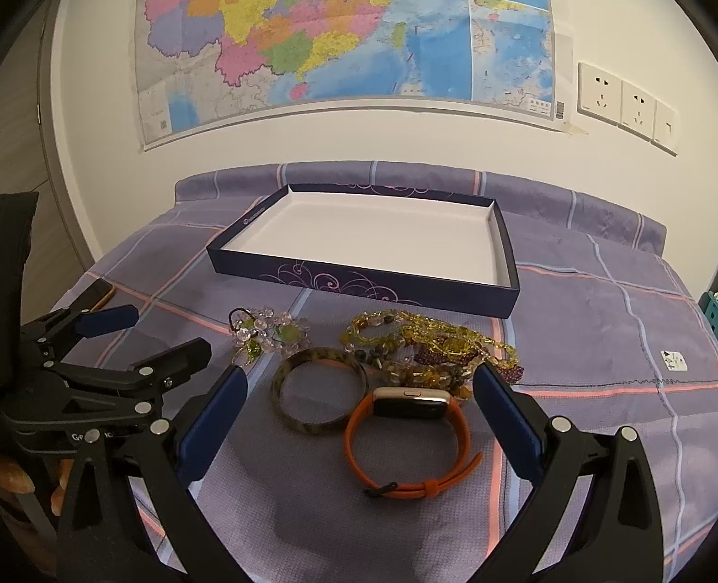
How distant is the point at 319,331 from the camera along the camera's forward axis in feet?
0.700

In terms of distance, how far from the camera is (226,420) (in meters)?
0.085

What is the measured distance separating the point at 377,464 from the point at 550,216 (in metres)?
0.432

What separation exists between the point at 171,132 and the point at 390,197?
0.568 m

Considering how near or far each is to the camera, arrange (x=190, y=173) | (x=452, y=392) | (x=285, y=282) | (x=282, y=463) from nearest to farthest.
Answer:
1. (x=282, y=463)
2. (x=452, y=392)
3. (x=285, y=282)
4. (x=190, y=173)

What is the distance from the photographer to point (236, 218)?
0.384 meters

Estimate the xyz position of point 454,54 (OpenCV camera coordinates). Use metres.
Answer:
(0.138, -0.344, 0.280)

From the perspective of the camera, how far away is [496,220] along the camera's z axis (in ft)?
0.978

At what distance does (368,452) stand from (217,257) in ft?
0.771

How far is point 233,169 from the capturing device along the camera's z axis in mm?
495

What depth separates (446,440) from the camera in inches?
5.47

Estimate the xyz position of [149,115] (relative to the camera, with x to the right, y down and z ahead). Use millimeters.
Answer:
(-538, -447, 459)

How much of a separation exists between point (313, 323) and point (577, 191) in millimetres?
460

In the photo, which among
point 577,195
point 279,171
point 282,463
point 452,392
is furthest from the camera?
point 279,171

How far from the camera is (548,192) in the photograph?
348 millimetres

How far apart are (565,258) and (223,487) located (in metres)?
0.383

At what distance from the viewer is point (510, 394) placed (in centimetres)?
8.1

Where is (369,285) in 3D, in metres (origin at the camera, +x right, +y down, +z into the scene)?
(0.009, -0.005, 0.227)

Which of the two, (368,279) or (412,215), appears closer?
(368,279)

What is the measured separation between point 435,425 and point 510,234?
26.7 centimetres

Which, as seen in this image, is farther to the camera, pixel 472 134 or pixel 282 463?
pixel 472 134

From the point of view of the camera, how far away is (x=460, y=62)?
28.6 centimetres

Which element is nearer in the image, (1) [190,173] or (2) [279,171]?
(2) [279,171]
